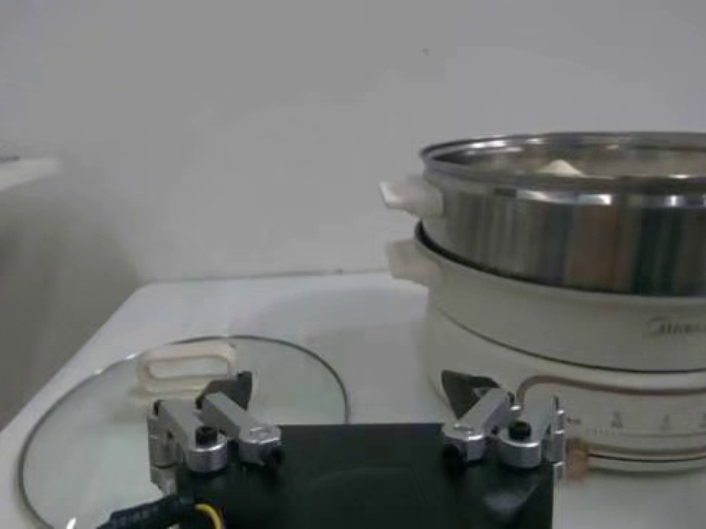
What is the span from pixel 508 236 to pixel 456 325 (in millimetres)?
94

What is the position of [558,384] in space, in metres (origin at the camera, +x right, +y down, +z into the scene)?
(0.143, 0.084, 0.337)

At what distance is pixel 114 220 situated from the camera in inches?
28.04

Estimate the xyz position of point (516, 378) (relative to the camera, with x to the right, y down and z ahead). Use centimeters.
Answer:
(12.0, 8.4, 35.3)

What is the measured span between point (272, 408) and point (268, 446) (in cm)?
30.1

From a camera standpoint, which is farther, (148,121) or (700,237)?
(148,121)

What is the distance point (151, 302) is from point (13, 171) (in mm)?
246

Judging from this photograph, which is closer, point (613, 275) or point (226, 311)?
point (613, 275)

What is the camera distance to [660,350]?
0.31 metres

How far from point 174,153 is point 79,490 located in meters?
0.48

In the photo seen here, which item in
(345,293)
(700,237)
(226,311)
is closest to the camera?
(700,237)

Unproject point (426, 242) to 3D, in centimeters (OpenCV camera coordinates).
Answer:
(6.1, -1.9, 40.8)

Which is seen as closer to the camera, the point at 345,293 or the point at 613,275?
the point at 613,275

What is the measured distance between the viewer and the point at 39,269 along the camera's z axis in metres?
0.73

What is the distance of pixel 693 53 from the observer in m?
0.69

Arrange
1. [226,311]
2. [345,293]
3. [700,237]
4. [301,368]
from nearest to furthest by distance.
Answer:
[700,237], [301,368], [226,311], [345,293]

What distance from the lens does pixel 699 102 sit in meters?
0.71

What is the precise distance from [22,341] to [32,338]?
0.064ft

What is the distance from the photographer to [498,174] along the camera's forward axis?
31.6 cm

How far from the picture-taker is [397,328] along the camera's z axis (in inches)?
23.10

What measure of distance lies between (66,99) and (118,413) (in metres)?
0.47

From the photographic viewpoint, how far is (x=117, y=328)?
598mm

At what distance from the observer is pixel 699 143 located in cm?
45.9
